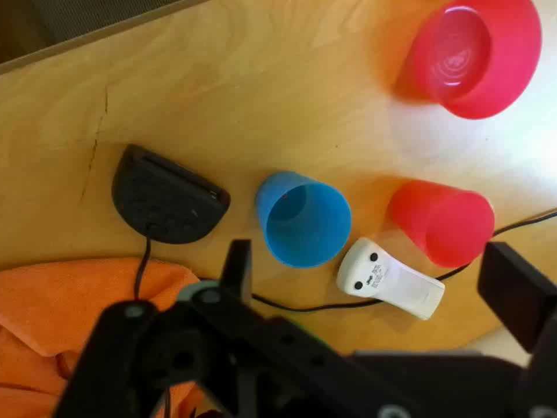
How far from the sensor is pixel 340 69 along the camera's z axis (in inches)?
15.99

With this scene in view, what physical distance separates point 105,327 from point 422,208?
14.38 inches

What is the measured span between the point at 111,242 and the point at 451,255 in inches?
12.87

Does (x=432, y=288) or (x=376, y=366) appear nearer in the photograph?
(x=376, y=366)

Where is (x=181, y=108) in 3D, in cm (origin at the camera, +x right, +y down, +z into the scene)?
(-8.6, -9.0, 38.0)

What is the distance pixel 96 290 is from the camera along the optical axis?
0.386 metres

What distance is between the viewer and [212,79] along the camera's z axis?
1.244 ft

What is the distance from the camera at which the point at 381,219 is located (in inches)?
18.57

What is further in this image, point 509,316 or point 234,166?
point 234,166

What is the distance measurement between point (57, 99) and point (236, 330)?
0.330m

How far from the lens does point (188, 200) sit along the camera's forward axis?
0.364 m

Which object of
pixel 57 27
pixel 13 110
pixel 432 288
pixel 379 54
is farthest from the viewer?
pixel 57 27

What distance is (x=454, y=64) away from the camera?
43.4 cm

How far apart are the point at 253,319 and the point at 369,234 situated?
15.28 inches

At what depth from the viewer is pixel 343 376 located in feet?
0.256

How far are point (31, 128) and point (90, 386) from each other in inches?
13.18

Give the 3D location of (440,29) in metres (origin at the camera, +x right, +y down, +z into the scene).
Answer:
(0.159, -0.177, 0.417)

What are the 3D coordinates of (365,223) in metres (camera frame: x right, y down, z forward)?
(0.096, 0.016, 0.468)

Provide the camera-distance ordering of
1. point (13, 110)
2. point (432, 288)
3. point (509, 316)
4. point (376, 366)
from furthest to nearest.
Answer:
point (432, 288), point (13, 110), point (509, 316), point (376, 366)

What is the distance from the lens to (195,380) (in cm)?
11.7

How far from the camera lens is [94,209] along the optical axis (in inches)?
15.27

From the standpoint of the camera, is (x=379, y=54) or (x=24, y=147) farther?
(x=379, y=54)

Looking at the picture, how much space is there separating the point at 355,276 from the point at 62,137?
1.003 feet
